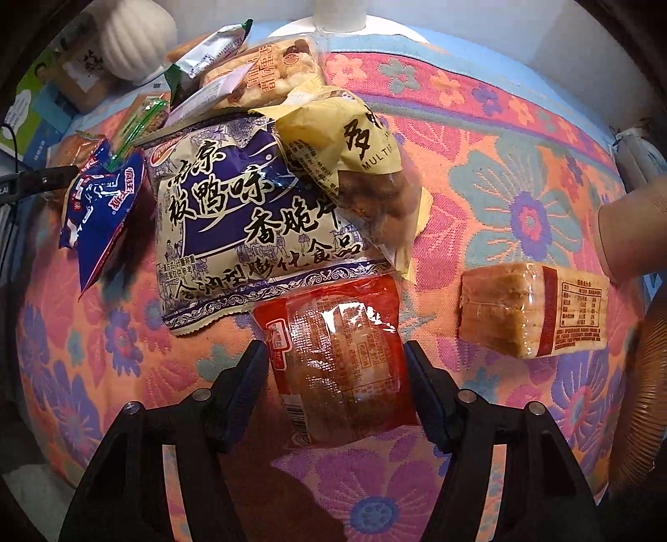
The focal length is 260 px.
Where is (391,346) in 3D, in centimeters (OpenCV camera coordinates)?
(2.3, 2.6, 9.5)

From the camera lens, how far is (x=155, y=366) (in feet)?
0.34

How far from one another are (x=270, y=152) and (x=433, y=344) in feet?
0.33

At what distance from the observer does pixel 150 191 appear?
4.63 inches

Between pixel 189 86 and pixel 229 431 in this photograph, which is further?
pixel 189 86

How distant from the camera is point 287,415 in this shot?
0.323ft

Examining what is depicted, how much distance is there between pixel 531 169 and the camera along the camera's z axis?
0.380ft

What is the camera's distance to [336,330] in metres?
0.09

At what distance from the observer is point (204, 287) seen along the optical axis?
9.5cm

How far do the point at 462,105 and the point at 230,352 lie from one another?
0.619 ft

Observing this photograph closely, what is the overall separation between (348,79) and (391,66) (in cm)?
2.9

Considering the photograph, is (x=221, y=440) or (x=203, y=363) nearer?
(x=221, y=440)

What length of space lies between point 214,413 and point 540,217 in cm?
18.4

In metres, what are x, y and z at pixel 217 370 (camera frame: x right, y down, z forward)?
(-0.051, 0.041, 0.102)

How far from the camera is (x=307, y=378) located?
0.302ft

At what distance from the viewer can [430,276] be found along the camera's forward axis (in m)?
0.11

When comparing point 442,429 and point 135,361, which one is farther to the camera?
point 135,361
